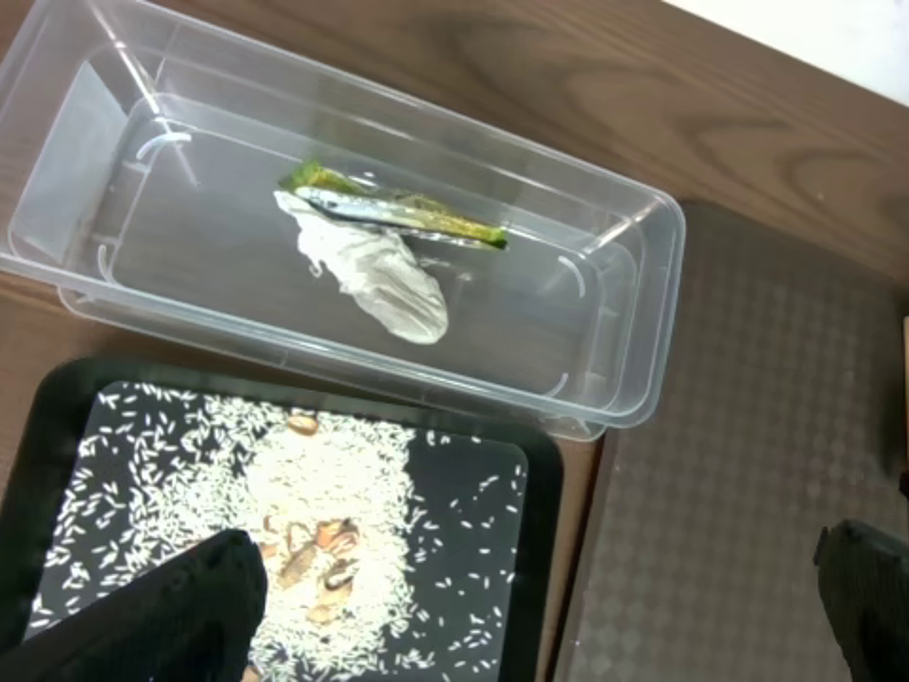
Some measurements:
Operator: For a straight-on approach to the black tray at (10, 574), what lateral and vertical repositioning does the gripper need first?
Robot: 257mm to the left, 162mm down.
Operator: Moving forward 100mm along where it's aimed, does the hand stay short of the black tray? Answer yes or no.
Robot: Yes.
